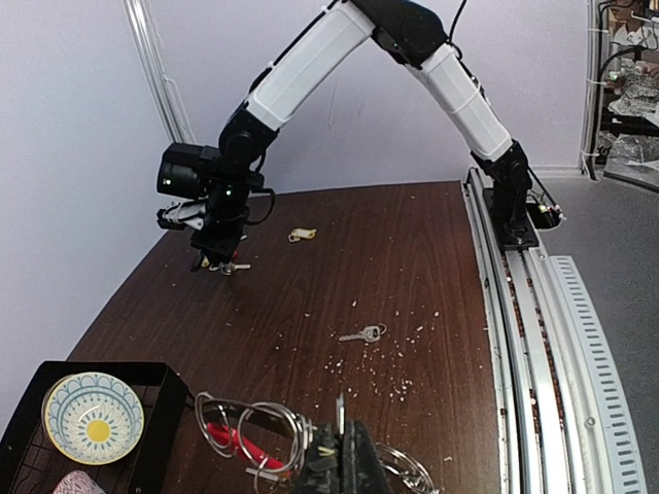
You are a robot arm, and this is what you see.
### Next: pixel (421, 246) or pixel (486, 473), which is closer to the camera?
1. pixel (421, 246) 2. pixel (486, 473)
2. pixel (486, 473)

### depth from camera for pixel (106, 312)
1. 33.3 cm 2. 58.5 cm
2. 58.5 cm

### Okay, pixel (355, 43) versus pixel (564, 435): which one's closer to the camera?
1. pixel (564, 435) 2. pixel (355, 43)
1. pixel (564, 435)

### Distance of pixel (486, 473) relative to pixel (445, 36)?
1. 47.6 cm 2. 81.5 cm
1. 47.6 cm

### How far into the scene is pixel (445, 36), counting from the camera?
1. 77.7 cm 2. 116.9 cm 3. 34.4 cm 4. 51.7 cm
3. 34.4 cm

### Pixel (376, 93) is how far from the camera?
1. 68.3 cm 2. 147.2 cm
1. 68.3 cm

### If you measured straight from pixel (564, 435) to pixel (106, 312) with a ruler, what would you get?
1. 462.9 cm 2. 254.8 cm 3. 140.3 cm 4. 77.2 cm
4. 77.2 cm

